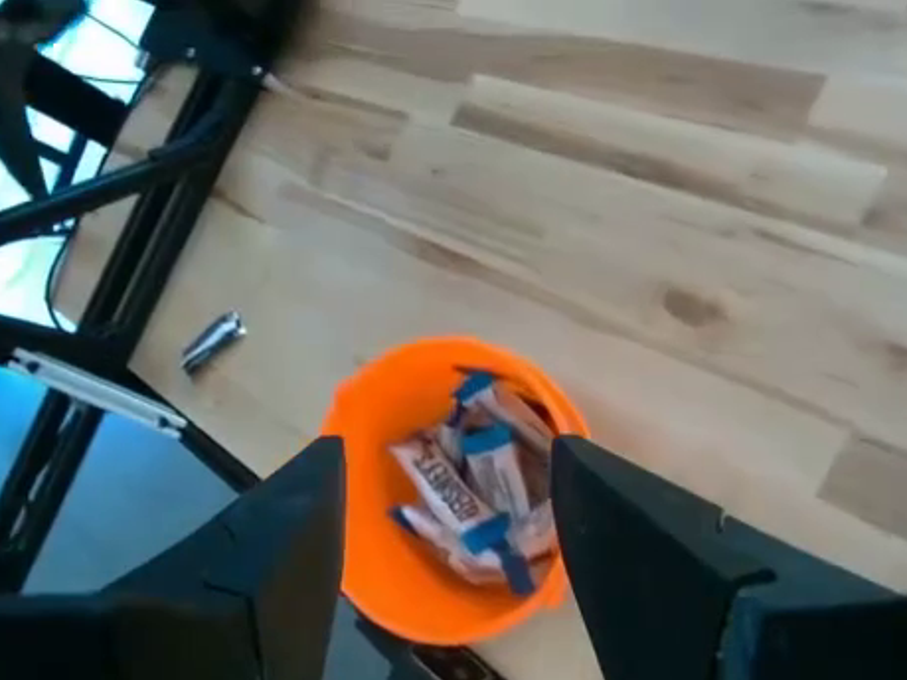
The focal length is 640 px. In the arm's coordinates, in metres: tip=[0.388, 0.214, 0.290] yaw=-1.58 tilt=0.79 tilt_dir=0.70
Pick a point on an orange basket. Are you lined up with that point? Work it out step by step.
Orange basket: at (445, 572)
Going straight down, the gripper lands at: (714, 482)
Gap right in the image ≈ -0.142 m
Gap up in the image ≈ -0.051 m
Image right, in the arm's axes = (cos(yaw), sin(yaw)) = (cos(-1.58), sin(-1.58)) = (-0.009, -1.000)
Image up, in the arm's axes = (-sin(yaw), cos(yaw)) = (1.000, -0.009)
Move = gap right · image right + gap up · image up = -0.142 · (-0.009, -1.000) + (-0.051) · (1.000, -0.009) = (-0.050, 0.142) m
Target = tip + move = (0.388, 0.214) + (-0.050, 0.142) = (0.338, 0.356) m
Length of the move = √((-0.050)² + 0.142²) = 0.151 m
Lined up (within 0.02 m)? 0.151 ≥ 0.02, so no
